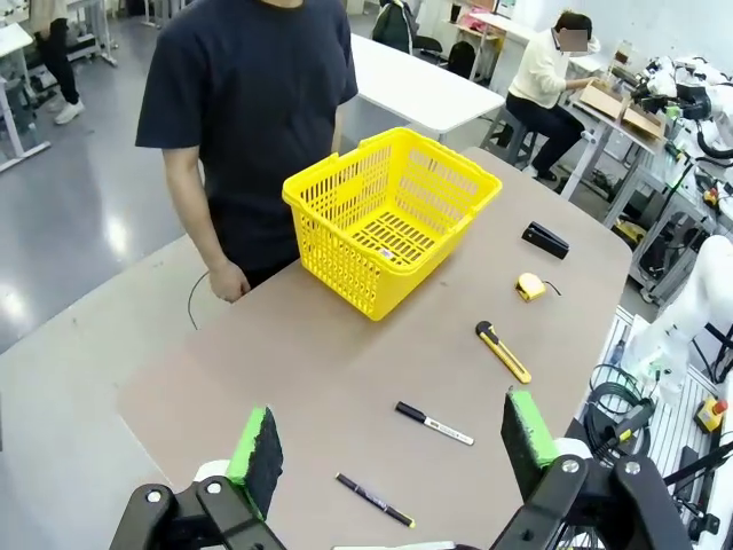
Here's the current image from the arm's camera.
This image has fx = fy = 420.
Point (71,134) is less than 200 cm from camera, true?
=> No.
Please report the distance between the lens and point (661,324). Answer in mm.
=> Maybe 878 mm.
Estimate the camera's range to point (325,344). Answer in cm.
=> About 69 cm from the camera.
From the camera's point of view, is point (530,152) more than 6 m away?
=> No.
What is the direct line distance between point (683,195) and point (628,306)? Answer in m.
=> ~0.77 m
